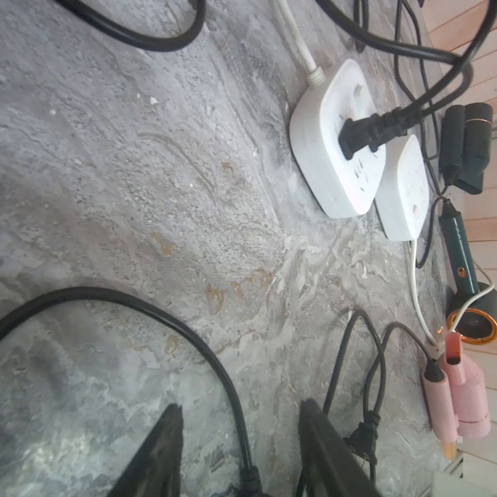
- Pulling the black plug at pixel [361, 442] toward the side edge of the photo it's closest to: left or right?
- right
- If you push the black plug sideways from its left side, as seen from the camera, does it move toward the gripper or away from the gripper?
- away from the gripper
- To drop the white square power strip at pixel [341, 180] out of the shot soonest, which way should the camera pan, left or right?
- left
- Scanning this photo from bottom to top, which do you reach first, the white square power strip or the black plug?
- the black plug
